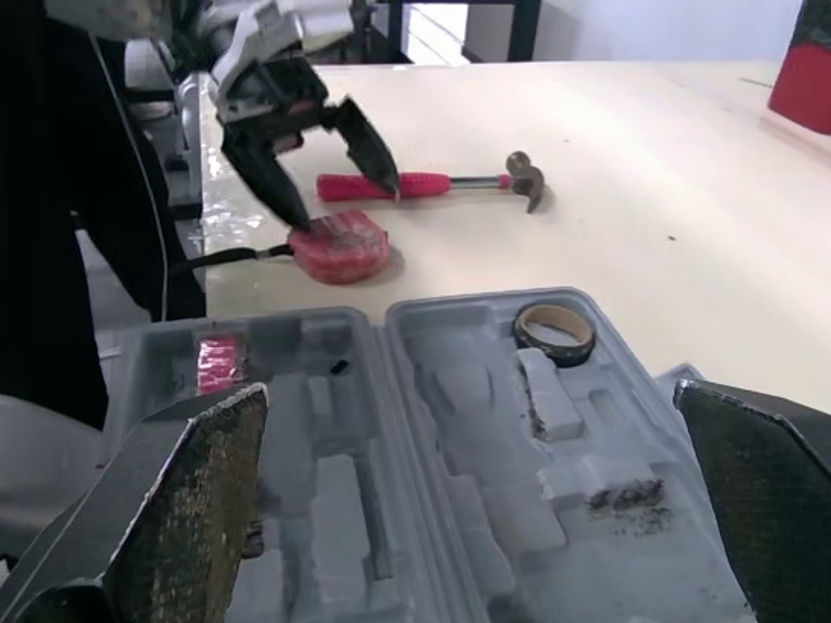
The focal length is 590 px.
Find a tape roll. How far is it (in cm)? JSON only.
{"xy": [539, 320], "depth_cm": 32.3}
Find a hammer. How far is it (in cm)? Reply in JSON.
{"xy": [525, 178], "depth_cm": 44.9}
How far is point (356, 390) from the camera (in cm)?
28.4
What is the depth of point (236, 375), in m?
0.285
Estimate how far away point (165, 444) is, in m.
0.068
